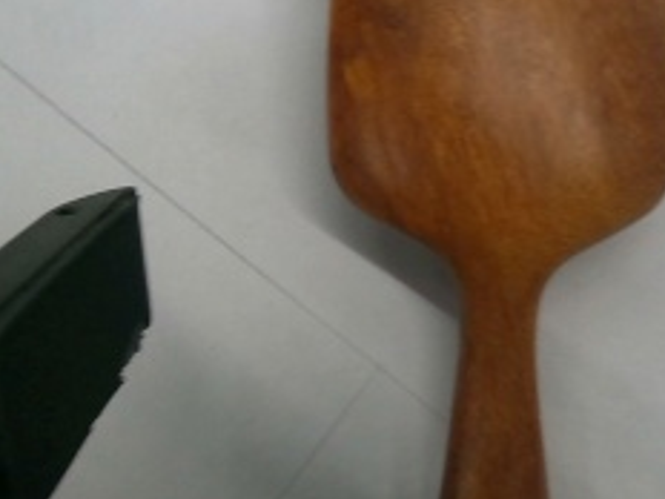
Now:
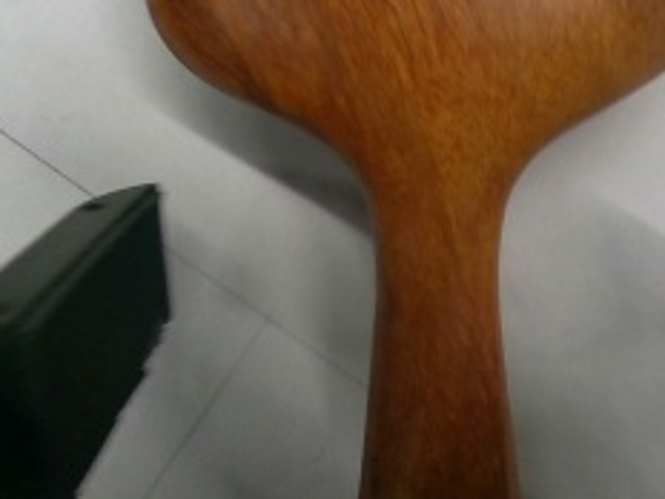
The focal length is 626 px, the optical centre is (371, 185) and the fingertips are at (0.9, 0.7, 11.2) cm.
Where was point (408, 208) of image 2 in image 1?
[483, 294]
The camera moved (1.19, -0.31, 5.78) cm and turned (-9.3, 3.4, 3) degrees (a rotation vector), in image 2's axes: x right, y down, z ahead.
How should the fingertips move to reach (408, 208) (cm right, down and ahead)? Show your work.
Match in image 1: (483, 294)
Lens distortion: small
With the camera's turn undone = (483, 294) rotated by (9.3, -3.4, -3) degrees = (446, 186)
Parallax in x = 446 − 408 = 38 px
Pixels from centre = 446 − 371 = 75 px
Depth = (focal length × move right − pixels from centre × move ahead) ÷ parallax = (626 × 1.19 − 75 × 5.78) ÷ 38 = (744.94 − 433.5) ÷ 38 = 311.44 ÷ 38 = 8.2 cm
Right of the camera = (x − centre x) × depth ÷ focal length = (408 − 371) × 8.2 ÷ 626 = 0.5 cm
Down from the camera = (y − centre y) × depth ÷ focal length = (208 − 185) × 8.2 ÷ 626 = 0.3 cm
From the fingertips = (right, down, depth) − fingertips = (0.5, 0.3, 8.2) − (0.9, 0.7, 11.2) = (-0.4, -0.4, -3.0) cm
Between the fingers? maybe
